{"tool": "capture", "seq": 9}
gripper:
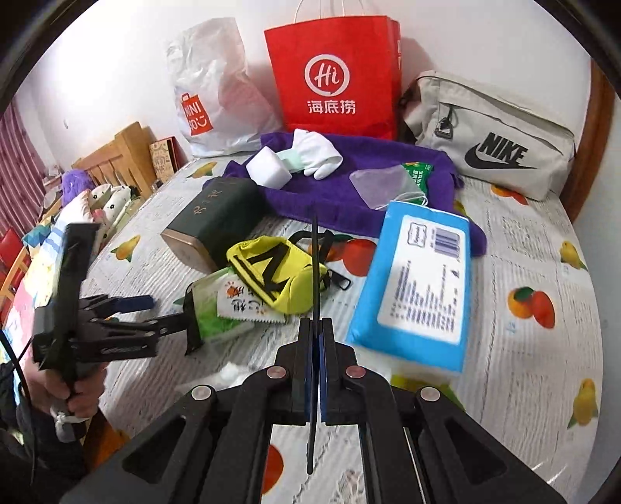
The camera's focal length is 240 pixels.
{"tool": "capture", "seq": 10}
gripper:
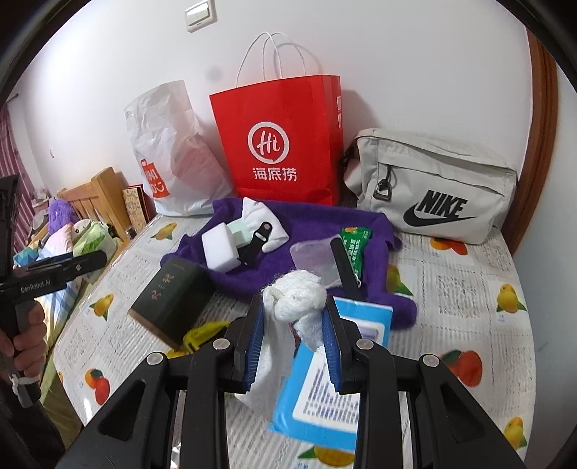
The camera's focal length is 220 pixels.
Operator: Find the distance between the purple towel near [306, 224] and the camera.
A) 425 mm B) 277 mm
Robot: A) 425 mm
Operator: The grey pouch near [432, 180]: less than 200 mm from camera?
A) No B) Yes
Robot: A) No
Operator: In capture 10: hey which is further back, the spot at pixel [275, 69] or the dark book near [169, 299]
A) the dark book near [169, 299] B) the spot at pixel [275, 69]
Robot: B) the spot at pixel [275, 69]
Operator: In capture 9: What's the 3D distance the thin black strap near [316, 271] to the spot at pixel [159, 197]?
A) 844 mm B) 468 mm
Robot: B) 468 mm
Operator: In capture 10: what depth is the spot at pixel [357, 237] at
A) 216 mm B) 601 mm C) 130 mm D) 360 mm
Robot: D) 360 mm
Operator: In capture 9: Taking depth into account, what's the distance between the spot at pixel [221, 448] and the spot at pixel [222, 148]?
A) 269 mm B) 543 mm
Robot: B) 543 mm
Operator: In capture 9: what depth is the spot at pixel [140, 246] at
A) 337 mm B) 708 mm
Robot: A) 337 mm
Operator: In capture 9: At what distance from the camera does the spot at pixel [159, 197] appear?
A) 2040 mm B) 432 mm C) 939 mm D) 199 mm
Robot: B) 432 mm
